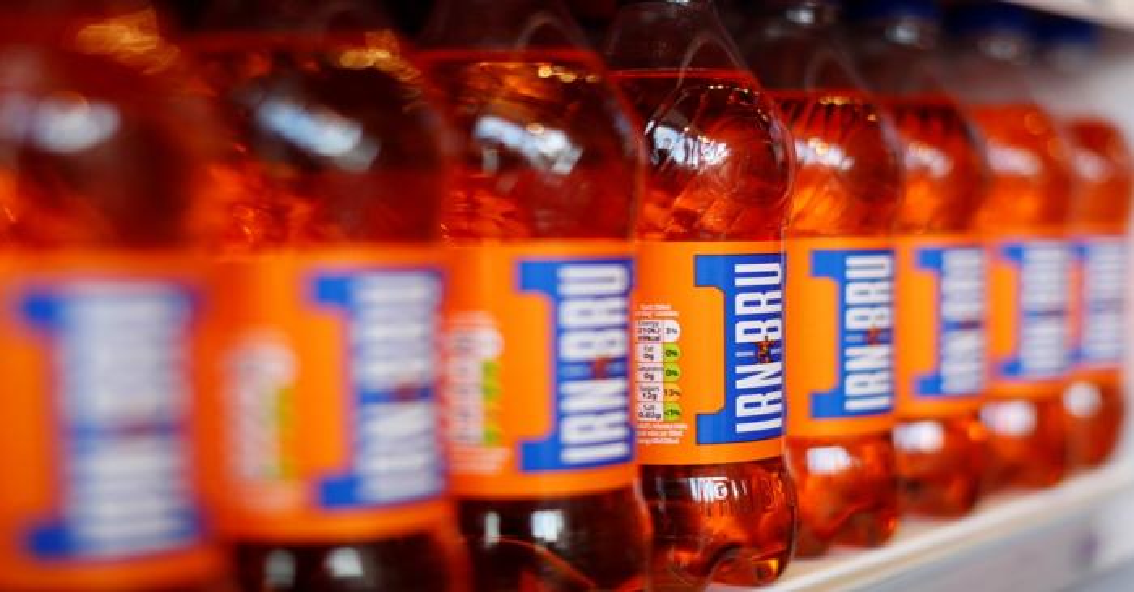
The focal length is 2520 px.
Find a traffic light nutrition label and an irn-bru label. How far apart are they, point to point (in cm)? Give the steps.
Traffic light nutrition label: at (658, 375), depth ≈ 87.1 cm
Irn-bru label: at (328, 394), depth ≈ 73.5 cm
Difference in the image plane ≈ 10.1 cm
Depth difference = 87.1 − 73.5 = 13.6 cm
Distance = √(difference in the image plane² + depth difference²) = √(10.1² + 13.6²) = 16.9 cm
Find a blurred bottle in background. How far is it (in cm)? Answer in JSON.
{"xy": [1091, 247], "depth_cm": 116.8}
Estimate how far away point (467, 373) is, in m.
0.80
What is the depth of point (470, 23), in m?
0.84
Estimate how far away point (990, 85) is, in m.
1.16
